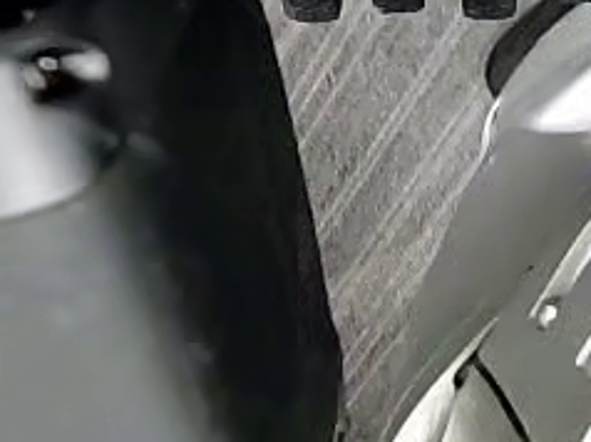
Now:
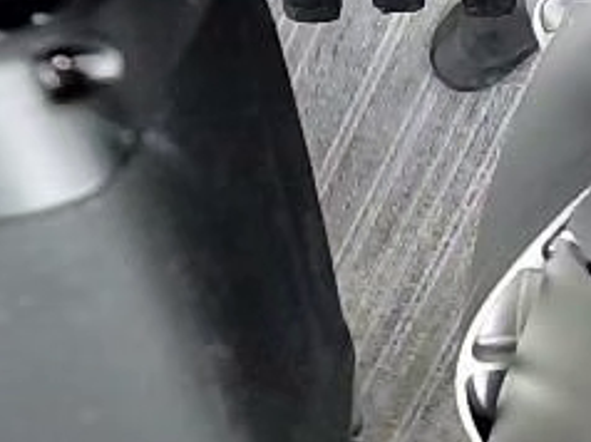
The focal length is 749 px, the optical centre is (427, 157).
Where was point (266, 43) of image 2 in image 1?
on the gripper
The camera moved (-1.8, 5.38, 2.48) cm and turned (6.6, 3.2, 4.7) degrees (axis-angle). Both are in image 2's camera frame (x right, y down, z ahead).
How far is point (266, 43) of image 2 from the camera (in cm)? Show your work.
Same point in image 1: it moves with the camera, so can't triangulate
Depth ≈ 6.7 cm
